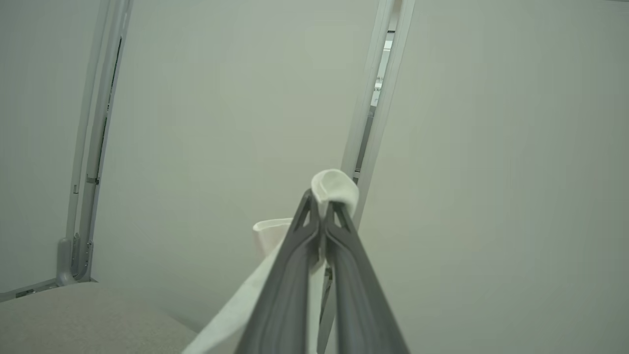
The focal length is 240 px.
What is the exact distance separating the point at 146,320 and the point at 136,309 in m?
0.047

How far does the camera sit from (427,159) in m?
0.454

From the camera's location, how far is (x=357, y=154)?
0.487 meters

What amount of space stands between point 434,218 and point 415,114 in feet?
0.654

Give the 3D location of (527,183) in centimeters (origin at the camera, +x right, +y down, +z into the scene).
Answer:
(37.6, 1.6, 41.3)

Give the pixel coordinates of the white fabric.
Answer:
(334,189)

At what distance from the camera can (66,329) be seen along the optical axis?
40.2 centimetres

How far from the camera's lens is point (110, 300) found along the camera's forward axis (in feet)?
1.674

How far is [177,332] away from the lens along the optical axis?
18.74 inches

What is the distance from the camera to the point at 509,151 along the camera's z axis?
0.419 m

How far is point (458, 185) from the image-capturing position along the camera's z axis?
442mm

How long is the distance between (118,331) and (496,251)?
713mm

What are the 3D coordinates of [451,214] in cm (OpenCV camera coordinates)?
(25.8, 7.4, 44.8)

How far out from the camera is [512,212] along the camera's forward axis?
1.382 ft

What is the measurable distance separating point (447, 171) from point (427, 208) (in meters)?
0.078
